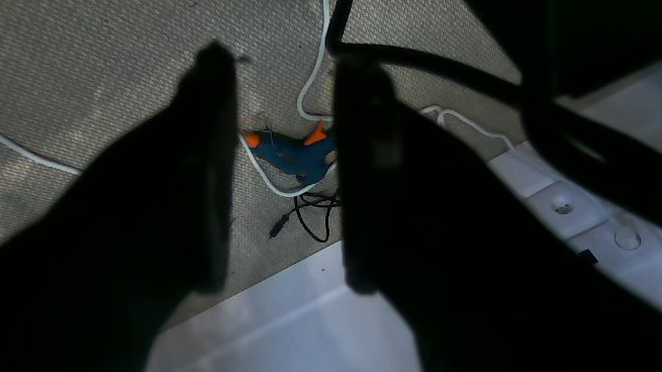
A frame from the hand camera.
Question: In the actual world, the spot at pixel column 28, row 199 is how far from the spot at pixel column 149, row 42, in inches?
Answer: 11.5 inches.

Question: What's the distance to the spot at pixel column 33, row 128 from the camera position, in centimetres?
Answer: 66.2 centimetres.

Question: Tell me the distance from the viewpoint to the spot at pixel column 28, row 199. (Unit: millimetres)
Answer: 730 millimetres.

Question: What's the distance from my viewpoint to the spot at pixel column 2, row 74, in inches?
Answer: 23.2 inches.

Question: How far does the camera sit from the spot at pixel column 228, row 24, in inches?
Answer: 25.4 inches.

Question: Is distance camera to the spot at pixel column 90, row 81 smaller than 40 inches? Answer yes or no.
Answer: Yes.

